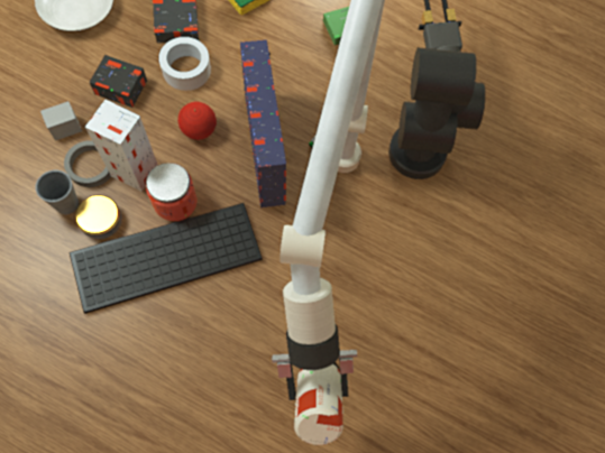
1. I want to know how far the jar @ 171,192 is from the camera.
4.5 feet.
2. How far is it from the jar @ 171,192 over to the spot at pixel 223,249?
Around 0.5 feet, point to point.
3. Depth reading at the can @ 99,216?
Roughly 4.7 feet.
4. Does the block @ 61,121 fall at a range of less than 7 feet from the camera? Yes or no?
Yes.
